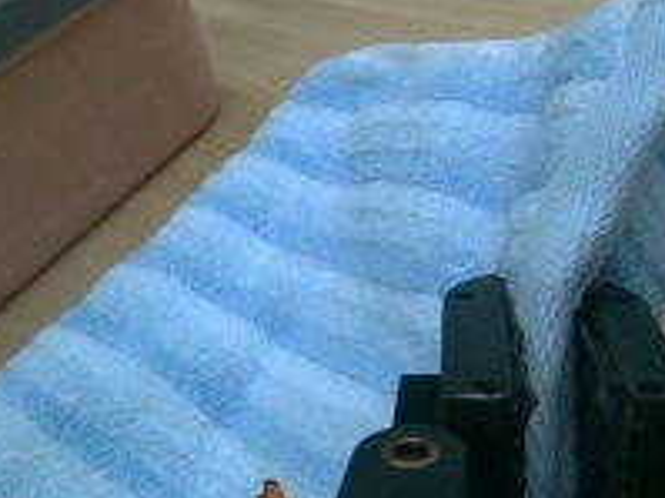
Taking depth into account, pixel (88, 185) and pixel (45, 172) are 2 cm apart.
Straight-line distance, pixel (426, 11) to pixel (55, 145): 18 cm.
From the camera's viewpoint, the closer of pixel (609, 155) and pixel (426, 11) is pixel (609, 155).
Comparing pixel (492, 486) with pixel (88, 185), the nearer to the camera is pixel (492, 486).
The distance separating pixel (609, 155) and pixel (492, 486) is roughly 4 cm.
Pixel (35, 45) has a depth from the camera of 25 cm.
